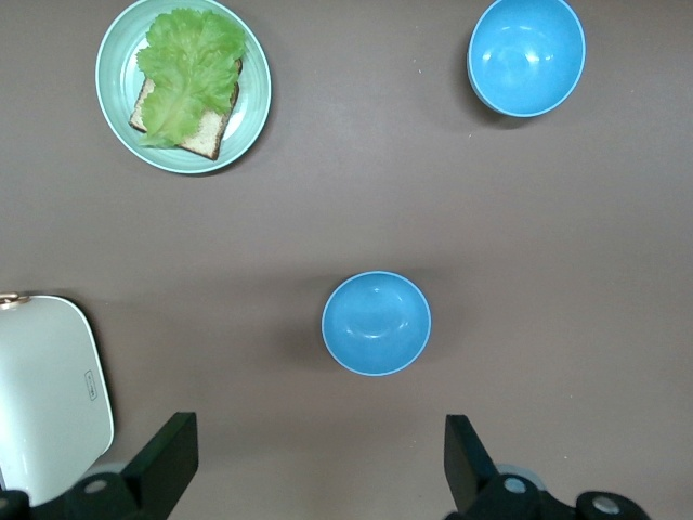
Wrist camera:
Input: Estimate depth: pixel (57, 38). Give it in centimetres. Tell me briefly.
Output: Its depth is about 48.6 centimeters.
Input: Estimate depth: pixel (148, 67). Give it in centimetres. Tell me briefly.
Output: Its depth is about 46.5 centimeters.
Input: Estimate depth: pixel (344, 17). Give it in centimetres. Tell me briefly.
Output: Its depth is about 49.4 centimeters.
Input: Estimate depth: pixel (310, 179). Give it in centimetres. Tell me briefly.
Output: Its depth is about 52.6 centimeters.
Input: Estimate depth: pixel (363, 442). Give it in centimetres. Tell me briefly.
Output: Its depth is about 59.5 centimeters.
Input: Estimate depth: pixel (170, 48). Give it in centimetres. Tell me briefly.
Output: Its depth is about 46.8 centimeters.
